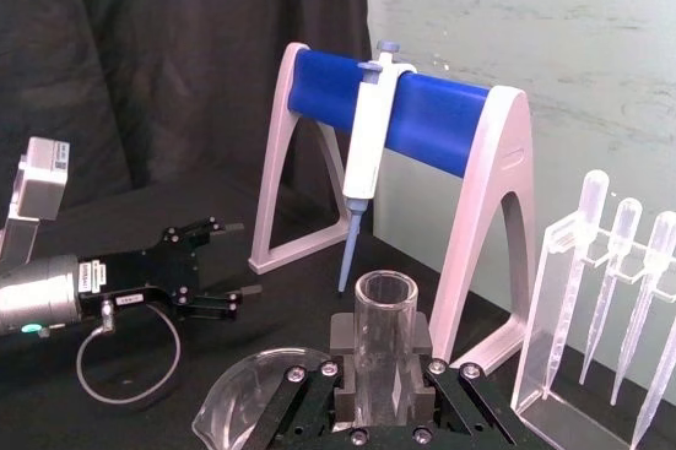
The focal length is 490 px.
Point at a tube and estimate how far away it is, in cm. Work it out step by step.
Position in the image: (387, 293)
Edge pixels: (355, 348), (411, 349)
Span in pixels = √((411 - 355)² + (349 - 348)²) = 56 px
Physical span ≈ 1.7 cm
Distance = focal length × physical span / span in pixels = 490 × 1.7 / 56 = 14.9 cm
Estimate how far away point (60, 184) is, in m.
0.309
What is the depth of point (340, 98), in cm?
48.7
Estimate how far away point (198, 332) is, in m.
0.518
